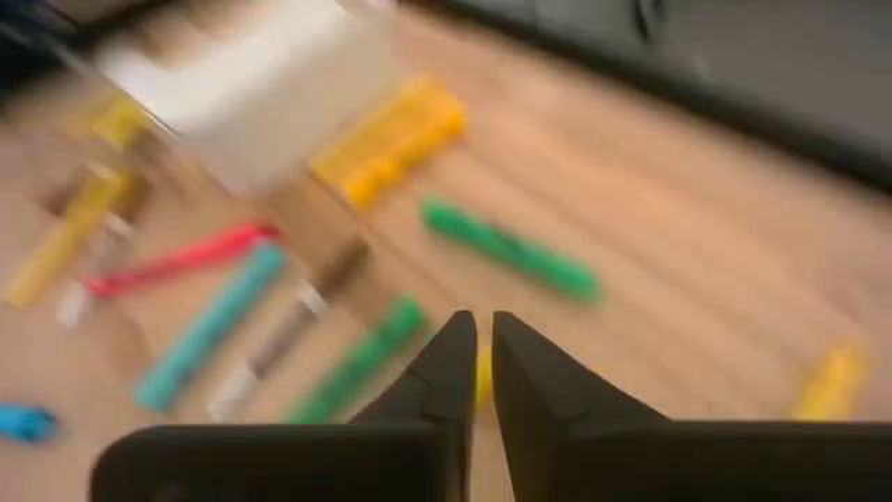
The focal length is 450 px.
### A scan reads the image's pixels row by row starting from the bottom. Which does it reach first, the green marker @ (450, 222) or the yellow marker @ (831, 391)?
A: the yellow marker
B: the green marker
A

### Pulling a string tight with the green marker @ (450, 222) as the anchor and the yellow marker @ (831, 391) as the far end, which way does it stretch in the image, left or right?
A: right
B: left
A

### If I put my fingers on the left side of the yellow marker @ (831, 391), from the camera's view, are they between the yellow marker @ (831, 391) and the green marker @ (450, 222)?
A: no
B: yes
B

